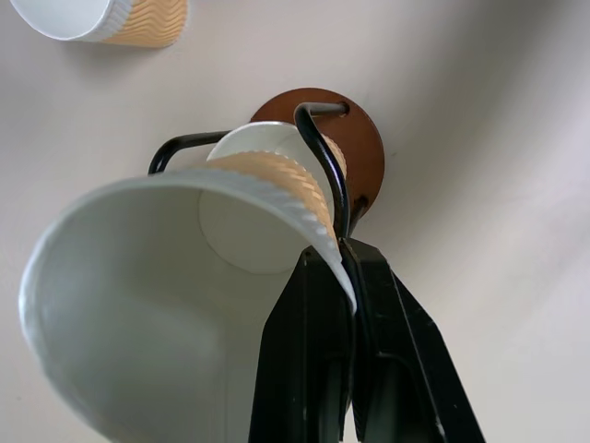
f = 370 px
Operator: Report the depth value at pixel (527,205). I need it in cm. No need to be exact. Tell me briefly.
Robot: The depth of pixel (527,205) is 25cm.
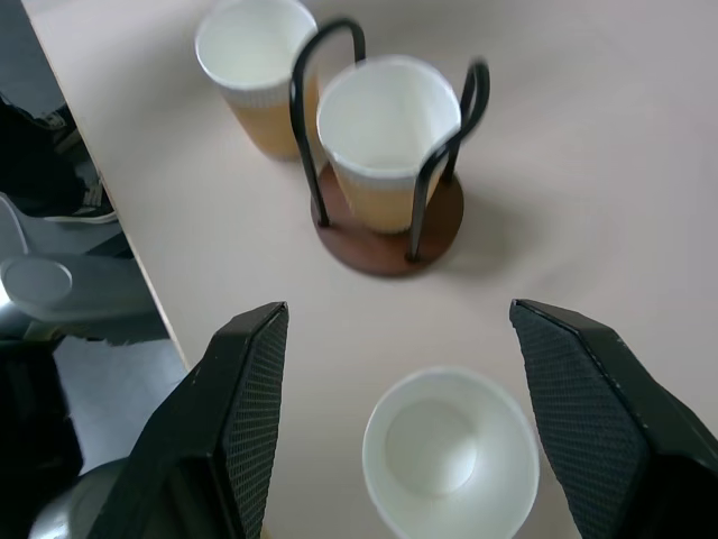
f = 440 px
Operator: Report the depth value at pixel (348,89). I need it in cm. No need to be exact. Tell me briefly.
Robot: The depth of pixel (348,89) is 25cm.
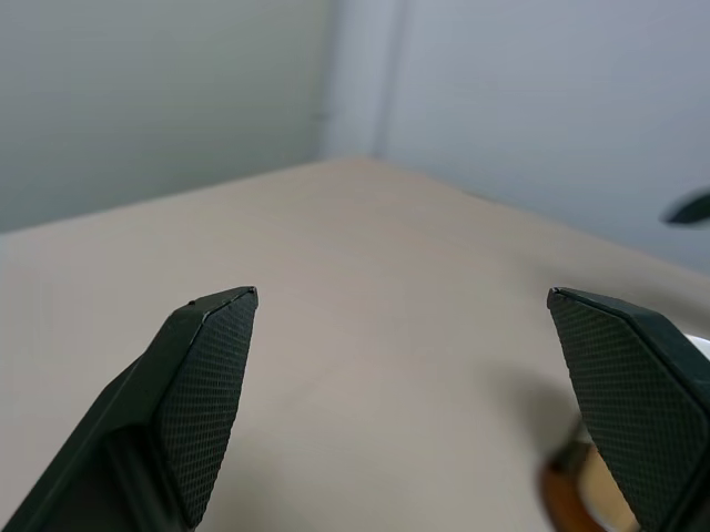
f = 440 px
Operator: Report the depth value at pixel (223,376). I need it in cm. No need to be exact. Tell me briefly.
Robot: The depth of pixel (223,376) is 8cm.
